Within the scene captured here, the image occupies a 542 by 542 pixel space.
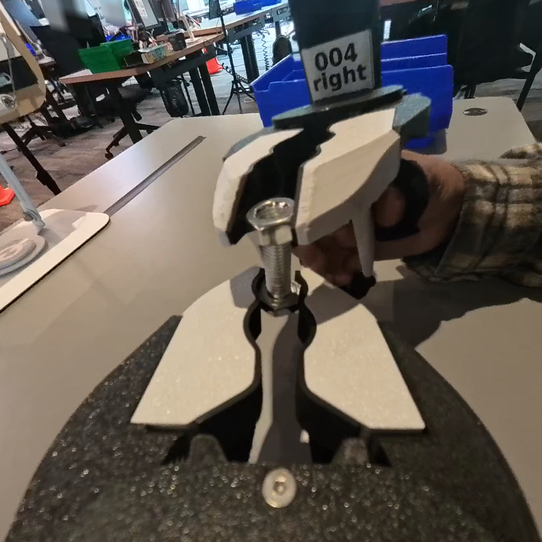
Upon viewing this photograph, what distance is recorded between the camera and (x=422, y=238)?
0.638 feet

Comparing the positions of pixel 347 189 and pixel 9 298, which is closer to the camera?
pixel 347 189

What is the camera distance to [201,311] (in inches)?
3.81

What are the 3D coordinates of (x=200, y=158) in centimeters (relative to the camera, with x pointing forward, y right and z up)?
(56.7, -13.3, 21.1)

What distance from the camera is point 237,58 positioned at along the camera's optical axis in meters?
5.280

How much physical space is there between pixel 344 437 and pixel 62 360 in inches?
11.31

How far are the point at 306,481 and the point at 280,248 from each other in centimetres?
6.4

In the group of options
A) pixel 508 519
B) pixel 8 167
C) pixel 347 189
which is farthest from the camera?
pixel 8 167

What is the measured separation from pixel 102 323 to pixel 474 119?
62.8 cm

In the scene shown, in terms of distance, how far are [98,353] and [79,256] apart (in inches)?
7.18

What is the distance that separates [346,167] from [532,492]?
0.193 meters

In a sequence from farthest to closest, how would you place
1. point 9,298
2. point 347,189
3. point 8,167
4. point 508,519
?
point 8,167
point 9,298
point 347,189
point 508,519

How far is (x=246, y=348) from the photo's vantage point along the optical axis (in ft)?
0.267

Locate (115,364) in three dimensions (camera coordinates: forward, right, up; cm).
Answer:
(24.7, -13.3, -8.2)

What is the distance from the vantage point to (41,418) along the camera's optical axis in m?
0.221

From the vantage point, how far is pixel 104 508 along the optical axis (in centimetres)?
4.5

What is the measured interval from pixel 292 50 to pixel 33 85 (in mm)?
5123

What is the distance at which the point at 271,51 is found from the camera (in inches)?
180.14

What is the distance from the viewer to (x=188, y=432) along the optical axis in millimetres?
60

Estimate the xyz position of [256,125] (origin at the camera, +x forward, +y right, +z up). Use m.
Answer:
(0.653, -0.029, 0.315)

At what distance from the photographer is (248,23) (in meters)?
3.281

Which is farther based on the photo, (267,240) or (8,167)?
(8,167)

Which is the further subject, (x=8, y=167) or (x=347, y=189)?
(x=8, y=167)
